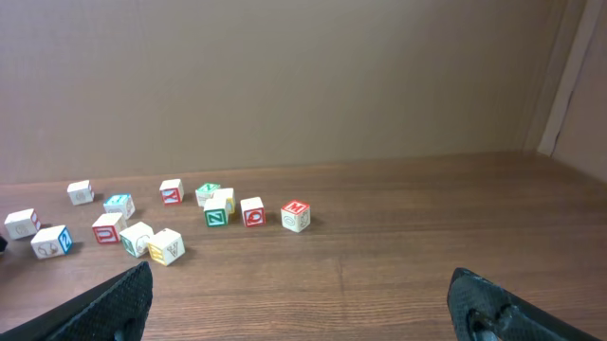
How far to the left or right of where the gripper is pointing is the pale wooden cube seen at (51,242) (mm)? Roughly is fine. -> left by 322 millimetres
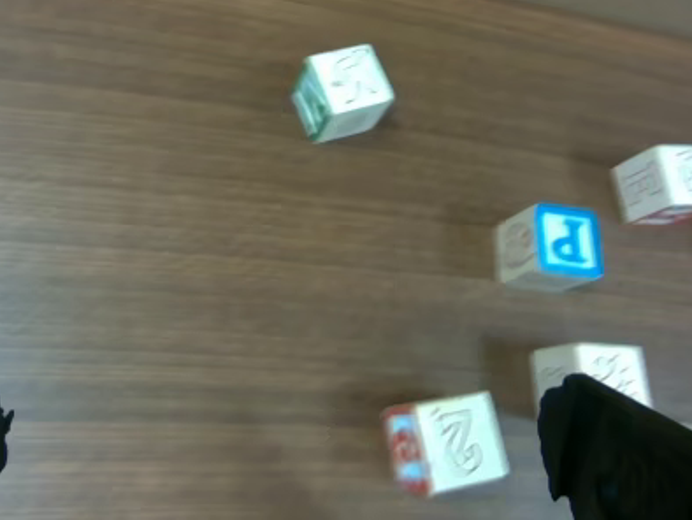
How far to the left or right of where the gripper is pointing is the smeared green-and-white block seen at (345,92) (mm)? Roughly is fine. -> right by 27 millimetres
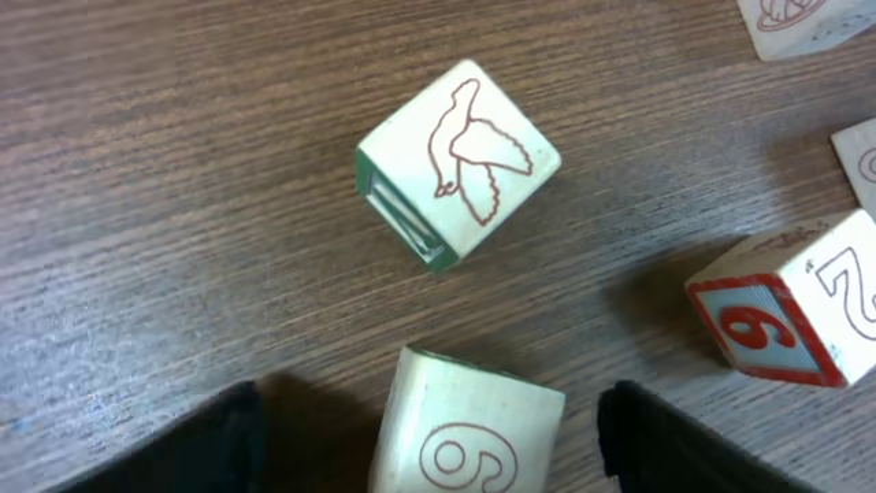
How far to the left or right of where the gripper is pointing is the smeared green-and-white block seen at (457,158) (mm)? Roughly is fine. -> right by 4 millimetres
